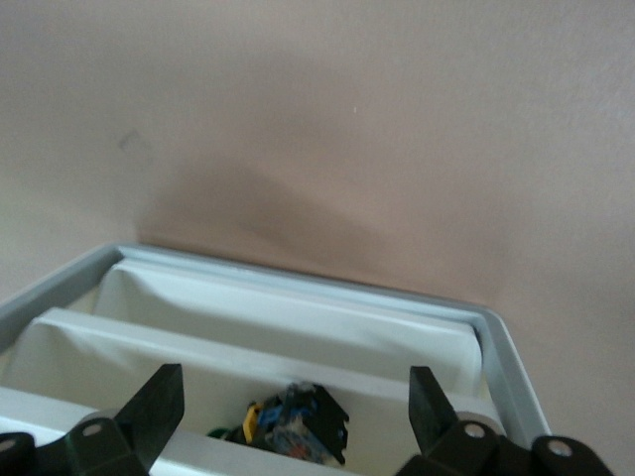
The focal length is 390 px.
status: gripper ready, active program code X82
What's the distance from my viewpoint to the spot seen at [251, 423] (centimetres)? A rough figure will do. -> 19
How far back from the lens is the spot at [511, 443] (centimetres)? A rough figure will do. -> 11
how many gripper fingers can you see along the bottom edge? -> two of them
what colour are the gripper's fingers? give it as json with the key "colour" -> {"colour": "black"}
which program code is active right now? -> the active program code is X82.
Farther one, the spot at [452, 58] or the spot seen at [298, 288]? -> spot seen at [298, 288]
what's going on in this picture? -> a gripper is over a white plastic container with a grey rim, with a small dark multicoloured object inside and a plain beige surface behind it.
